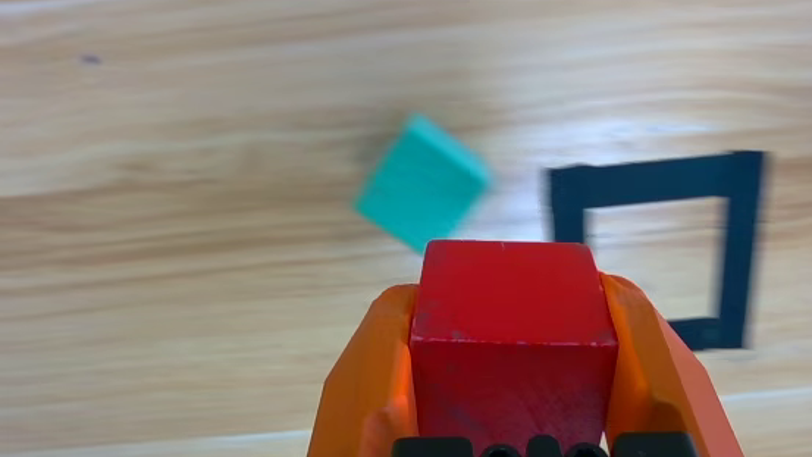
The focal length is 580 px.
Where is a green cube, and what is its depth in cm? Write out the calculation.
Location: (423, 184)
Edge pixels: (382, 158), (465, 216)
Size in pixels = sqrt((465 - 382)^2 + (216 - 158)^2) = 101 px
Actual size ≈ 3.8 cm
Distance = focal length * actual size / size in pixels = 580 * 3.8 / 101 = 21.8 cm
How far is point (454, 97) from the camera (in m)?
0.249
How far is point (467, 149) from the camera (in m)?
0.256
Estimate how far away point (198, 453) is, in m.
0.314
